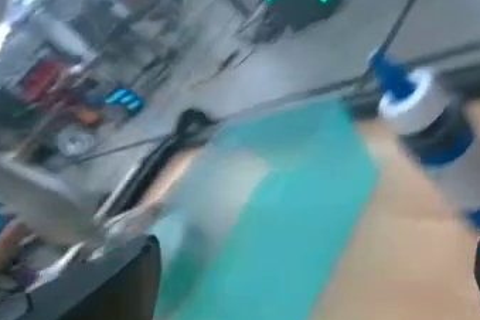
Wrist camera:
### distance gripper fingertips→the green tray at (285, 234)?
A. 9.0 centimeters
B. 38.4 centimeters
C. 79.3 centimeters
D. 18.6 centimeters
D

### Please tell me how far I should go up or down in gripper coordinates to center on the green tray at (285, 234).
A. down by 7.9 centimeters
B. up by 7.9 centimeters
A

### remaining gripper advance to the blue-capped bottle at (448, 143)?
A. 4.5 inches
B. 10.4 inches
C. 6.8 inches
A

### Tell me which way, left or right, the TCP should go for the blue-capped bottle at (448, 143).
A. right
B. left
A

